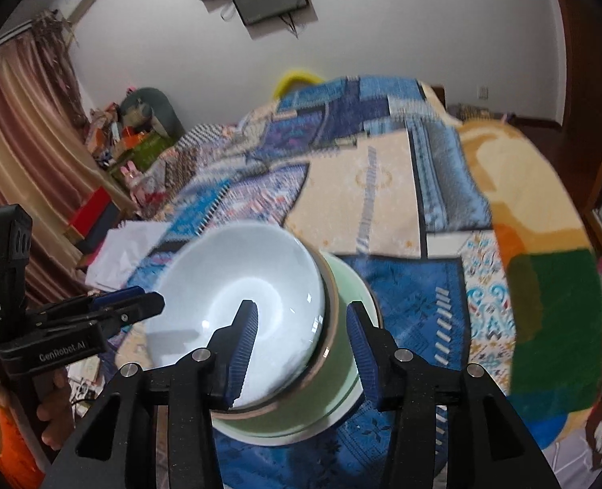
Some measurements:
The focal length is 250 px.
**Question:** Looking at this photo, what's the depth of the green plate at (347, 286)? I need it in mm. No need to be exact. Return JSON.
**Answer:** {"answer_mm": 214}

**Question:** Looking at this photo, what's the depth of the spot at pixel (302, 362)? I need it in mm. No need to be exact. Return JSON.
**Answer:** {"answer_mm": 131}

**Question:** Looking at this photo, what's the depth of the spot at pixel (170, 131)? I need it in mm. No need to be exact. Return JSON.
**Answer:** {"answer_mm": 1474}

